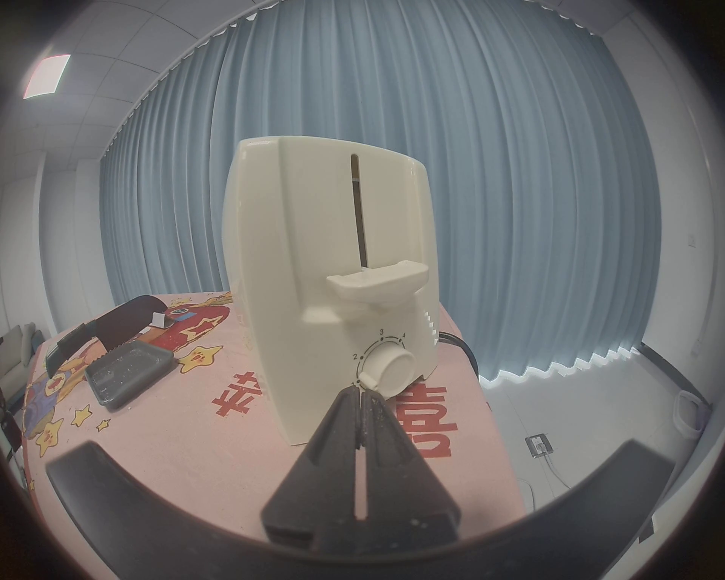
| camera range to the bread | Bread not visible |
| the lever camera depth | 8.0 cm |
